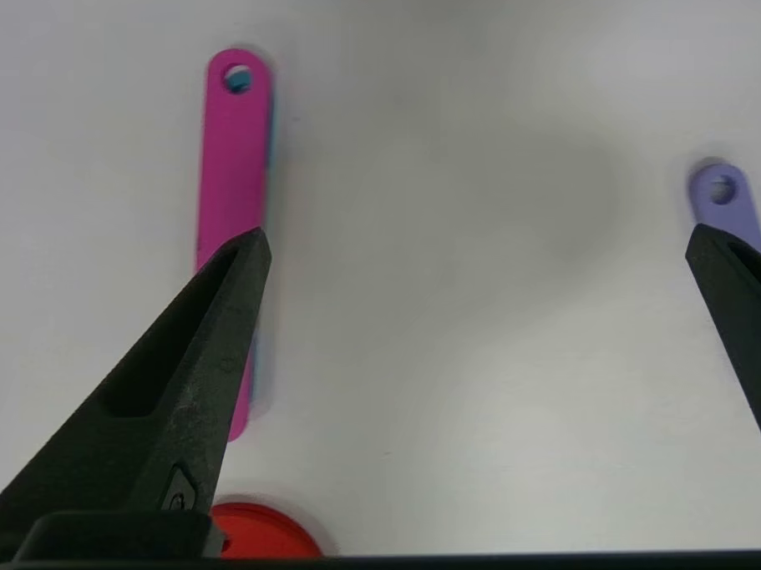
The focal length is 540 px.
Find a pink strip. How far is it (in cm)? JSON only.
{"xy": [237, 112], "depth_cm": 17.0}
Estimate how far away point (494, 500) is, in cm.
20.1
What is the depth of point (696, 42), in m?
0.180
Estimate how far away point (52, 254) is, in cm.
18.9
